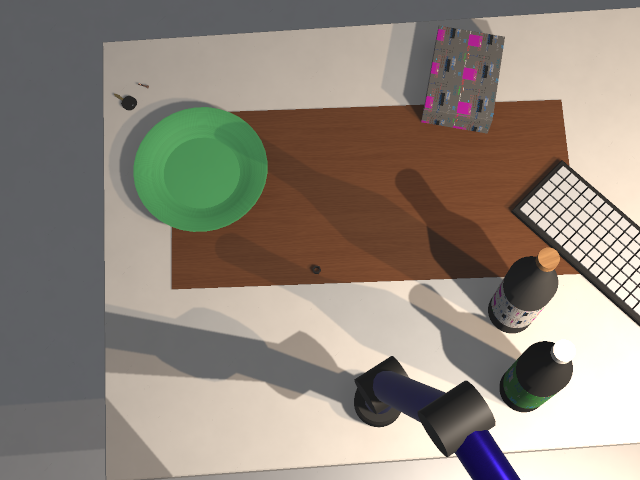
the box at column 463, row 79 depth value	1.76 m.
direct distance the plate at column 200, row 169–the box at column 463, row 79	0.48 m.
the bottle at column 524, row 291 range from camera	1.49 m.
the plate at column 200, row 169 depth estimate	1.77 m.
